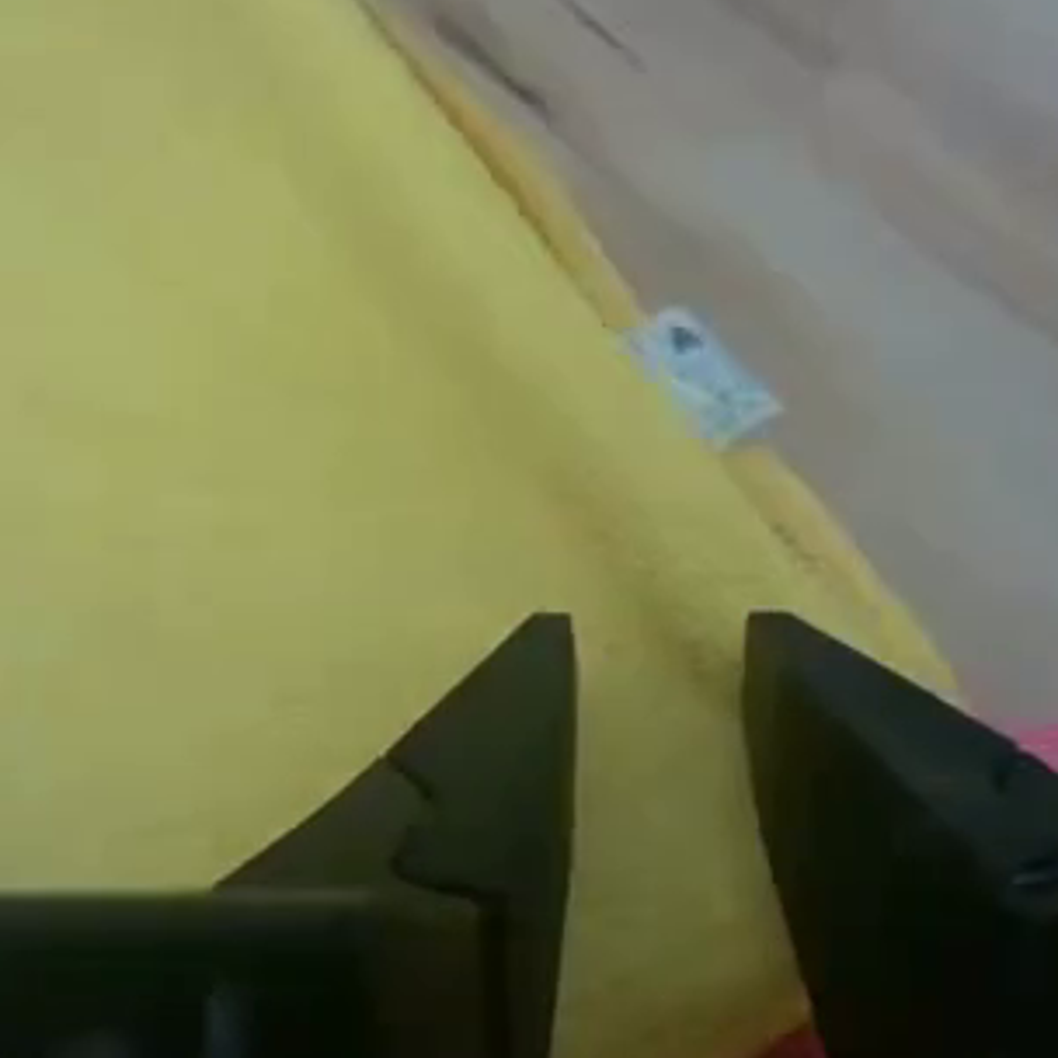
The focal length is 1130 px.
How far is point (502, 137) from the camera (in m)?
0.183
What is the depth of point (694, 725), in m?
0.125
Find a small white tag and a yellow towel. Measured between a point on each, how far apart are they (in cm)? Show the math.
Small white tag: at (722, 395), depth ~ 15.8 cm
Yellow towel: at (224, 429), depth ~ 14.4 cm
Difference in the image plane ~ 6.6 cm
Depth difference = 15.8 - 14.4 = 1.4 cm
Total distance = sqrt(difference in the image plane**2 + depth difference**2) = sqrt(6.6**2 + 1.4**2) = 6.7 cm
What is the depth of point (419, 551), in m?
0.135
